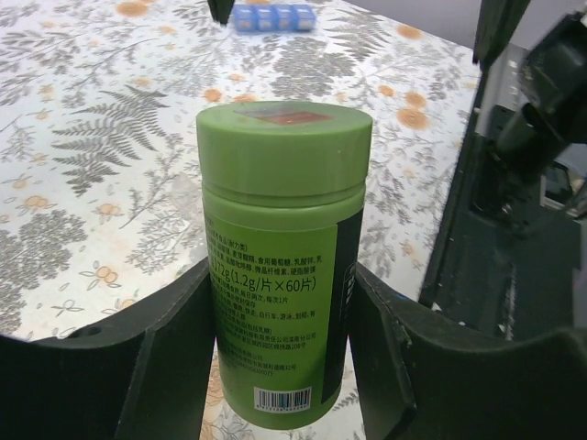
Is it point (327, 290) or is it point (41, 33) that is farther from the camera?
point (41, 33)

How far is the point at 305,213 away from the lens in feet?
0.297

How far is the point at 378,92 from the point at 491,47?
372 mm

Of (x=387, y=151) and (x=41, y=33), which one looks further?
(x=41, y=33)

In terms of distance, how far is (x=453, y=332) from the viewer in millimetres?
74

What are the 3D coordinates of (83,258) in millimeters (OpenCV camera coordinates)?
(-157, 27, 278)

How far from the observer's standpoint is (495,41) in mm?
107

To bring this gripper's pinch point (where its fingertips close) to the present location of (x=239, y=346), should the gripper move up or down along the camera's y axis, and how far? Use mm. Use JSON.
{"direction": "down", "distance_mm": 20}

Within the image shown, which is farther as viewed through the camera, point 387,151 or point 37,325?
point 387,151

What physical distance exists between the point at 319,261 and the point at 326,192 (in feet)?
0.064

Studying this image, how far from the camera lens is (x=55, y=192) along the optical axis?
12.10 inches

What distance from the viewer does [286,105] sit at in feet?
0.382

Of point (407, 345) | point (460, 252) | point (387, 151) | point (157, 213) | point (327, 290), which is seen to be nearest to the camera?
point (407, 345)

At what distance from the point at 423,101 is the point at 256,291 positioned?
1.446 feet

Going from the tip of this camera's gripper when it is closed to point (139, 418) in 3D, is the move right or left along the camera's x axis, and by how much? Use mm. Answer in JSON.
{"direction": "left", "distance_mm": 27}

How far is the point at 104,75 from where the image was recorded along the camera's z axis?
40.2 centimetres

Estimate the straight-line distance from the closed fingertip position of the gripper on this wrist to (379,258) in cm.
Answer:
18.7

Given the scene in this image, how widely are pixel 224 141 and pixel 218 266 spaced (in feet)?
0.126

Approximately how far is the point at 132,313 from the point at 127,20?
510 mm

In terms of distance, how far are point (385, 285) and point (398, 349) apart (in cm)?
3.4

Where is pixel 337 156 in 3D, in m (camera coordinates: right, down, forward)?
(0.012, -0.016, 0.088)

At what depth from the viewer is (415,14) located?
1.945 feet

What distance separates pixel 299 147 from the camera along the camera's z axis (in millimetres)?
83

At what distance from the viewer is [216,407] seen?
0.766 ft

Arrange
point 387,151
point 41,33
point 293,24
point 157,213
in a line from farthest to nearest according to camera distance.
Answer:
point 293,24 > point 41,33 > point 387,151 > point 157,213

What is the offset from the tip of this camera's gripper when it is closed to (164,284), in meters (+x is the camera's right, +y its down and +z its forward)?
(-0.092, 0.029, 0.126)

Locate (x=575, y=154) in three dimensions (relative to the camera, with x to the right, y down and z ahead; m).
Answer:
(0.362, -0.086, 0.444)
